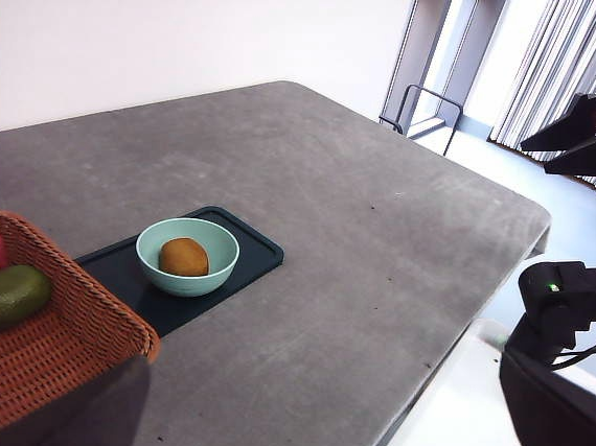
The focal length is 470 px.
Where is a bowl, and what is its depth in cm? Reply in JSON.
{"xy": [218, 240], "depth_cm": 63.0}
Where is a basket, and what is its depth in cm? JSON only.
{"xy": [85, 331], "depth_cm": 49.3}
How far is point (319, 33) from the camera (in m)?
1.342
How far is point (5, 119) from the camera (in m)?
0.796
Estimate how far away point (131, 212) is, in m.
0.705
